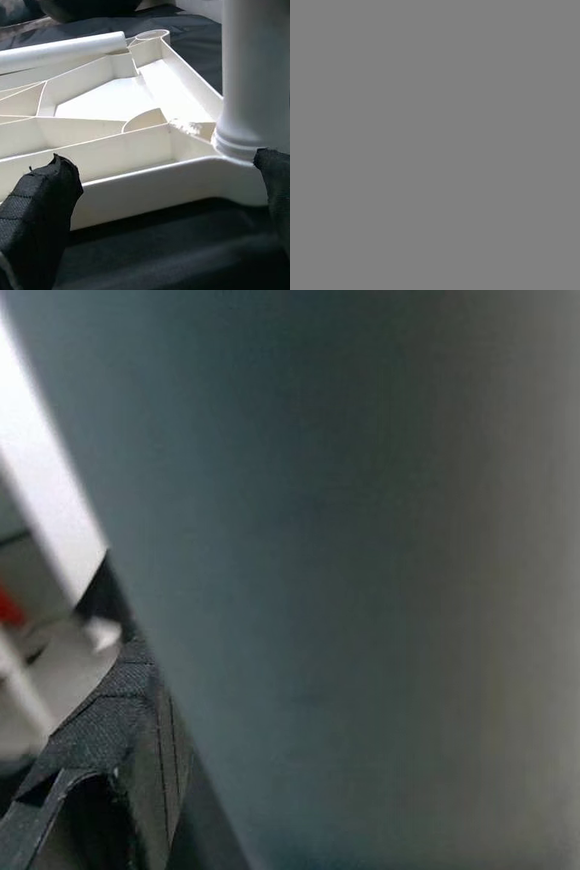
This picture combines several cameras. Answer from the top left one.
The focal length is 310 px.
Range to the surface at (204,217)? (in centimetres) Number only.
17.6
how far is it the surface at (204,217) to the surface at (18,261)
(in centimetres) Number only.
12.8
Q: distance between the surface at (213,187) and the surface at (65,234)? (in centimetres) Number only.
10.6
Please verify whether the lens is less than 3 cm from the surface at (12,195).
No
What is the distance between the camera and the surface at (229,182)? (in centimetres) Number only.
16.9
i need the depth for the surface at (18,261)
(in centimetres) Number only.
6.5
